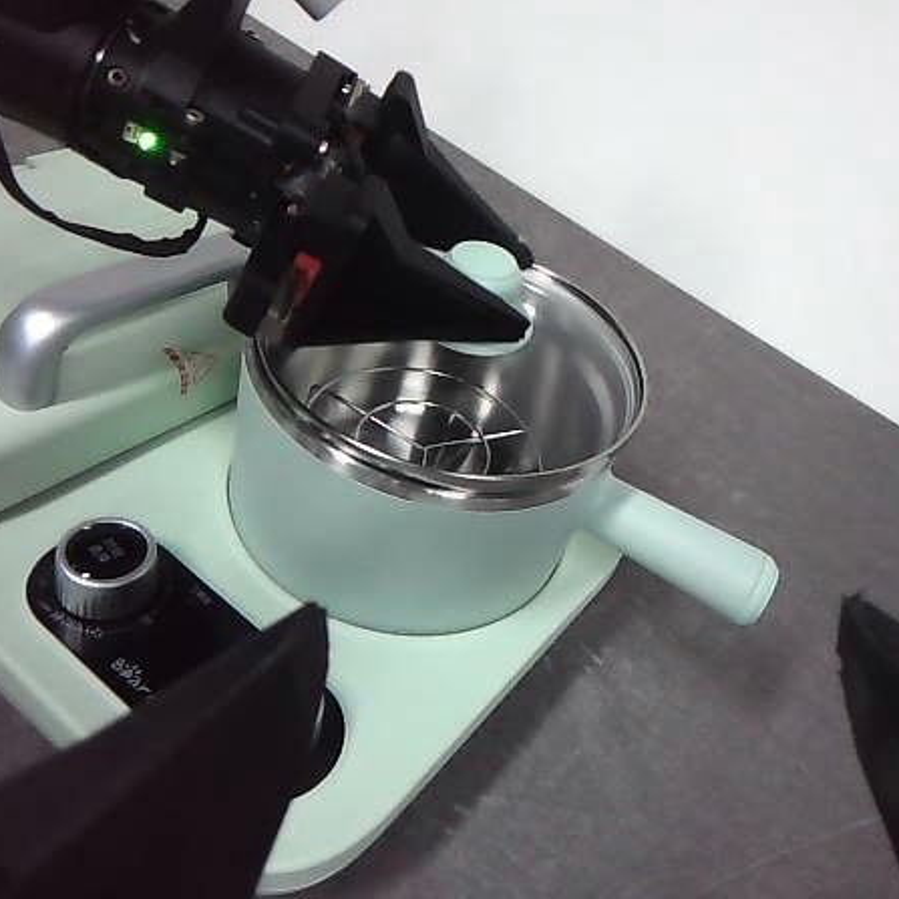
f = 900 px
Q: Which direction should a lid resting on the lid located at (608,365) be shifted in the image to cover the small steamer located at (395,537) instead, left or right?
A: left
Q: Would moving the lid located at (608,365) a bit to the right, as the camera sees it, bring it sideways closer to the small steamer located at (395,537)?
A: no
